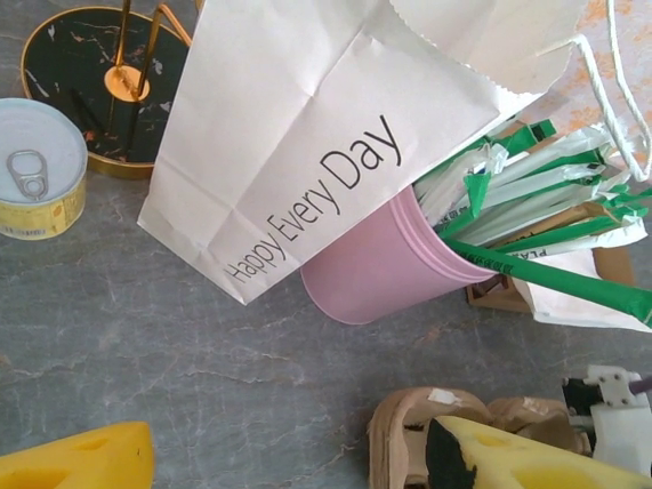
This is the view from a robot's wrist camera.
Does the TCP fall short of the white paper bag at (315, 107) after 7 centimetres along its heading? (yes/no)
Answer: yes
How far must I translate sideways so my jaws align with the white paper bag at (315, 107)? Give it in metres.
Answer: right: 0.01 metres
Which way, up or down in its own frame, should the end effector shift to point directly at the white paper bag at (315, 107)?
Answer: up
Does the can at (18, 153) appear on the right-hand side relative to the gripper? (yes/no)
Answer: no
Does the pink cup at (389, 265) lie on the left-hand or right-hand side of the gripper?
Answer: right
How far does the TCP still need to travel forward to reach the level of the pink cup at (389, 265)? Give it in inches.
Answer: ~9 inches
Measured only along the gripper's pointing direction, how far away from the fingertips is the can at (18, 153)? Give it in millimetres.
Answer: ~212 millimetres
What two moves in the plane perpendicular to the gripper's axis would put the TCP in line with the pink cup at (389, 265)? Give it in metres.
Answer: right: 0.07 metres, down: 0.06 metres
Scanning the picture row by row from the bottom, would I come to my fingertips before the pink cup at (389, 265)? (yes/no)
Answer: yes
